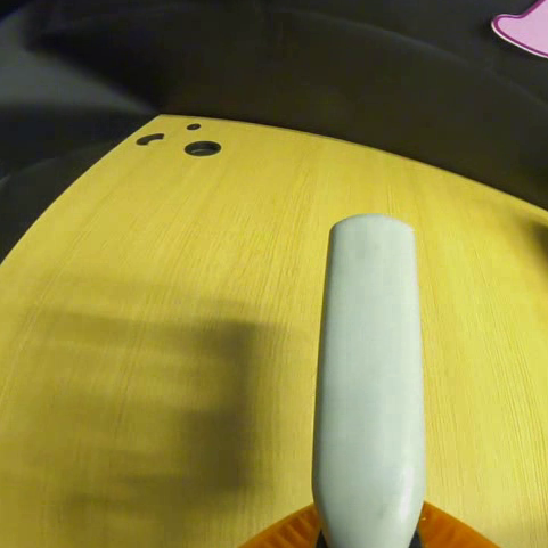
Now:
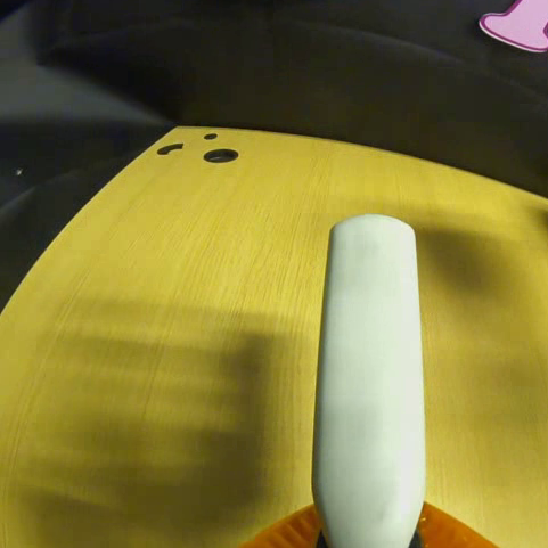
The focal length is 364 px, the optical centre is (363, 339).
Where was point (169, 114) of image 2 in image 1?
[153, 102]
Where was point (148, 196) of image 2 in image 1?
[129, 186]
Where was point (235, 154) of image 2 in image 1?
[218, 147]
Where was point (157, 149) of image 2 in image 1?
[137, 139]
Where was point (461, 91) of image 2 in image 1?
[463, 93]
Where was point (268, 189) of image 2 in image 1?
[254, 184]
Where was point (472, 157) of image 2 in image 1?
[465, 161]
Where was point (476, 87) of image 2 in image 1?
[479, 90]
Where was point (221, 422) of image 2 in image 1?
[199, 437]
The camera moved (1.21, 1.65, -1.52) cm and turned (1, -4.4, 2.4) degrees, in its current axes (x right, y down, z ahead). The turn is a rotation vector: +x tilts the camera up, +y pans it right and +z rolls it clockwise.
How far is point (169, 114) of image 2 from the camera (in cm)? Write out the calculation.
Match in image 1: (153, 102)
Lens distortion: too large to triangulate
Depth by eye ≈ 49.2 cm
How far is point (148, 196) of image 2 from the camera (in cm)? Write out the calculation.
Match in image 1: (129, 186)
Lens distortion: too large to triangulate
Depth by eye ≈ 38.8 cm
